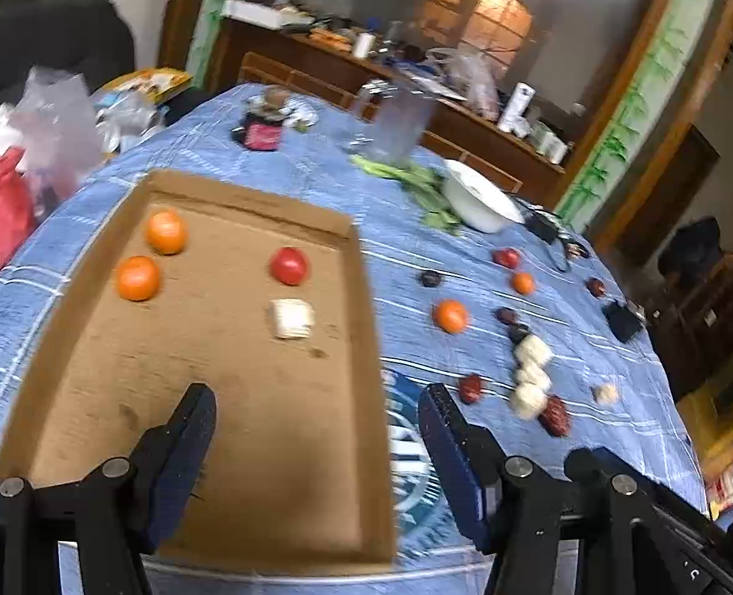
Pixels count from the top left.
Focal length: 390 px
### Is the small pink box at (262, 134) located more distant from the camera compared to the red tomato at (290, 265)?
yes

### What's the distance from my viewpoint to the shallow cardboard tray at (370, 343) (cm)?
approximately 27.5 cm

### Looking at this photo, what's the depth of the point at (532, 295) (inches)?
approximately 20.1 in

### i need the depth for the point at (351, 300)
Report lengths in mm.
approximately 326 mm

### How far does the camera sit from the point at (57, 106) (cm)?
approximately 45.1 cm

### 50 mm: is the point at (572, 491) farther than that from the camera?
yes

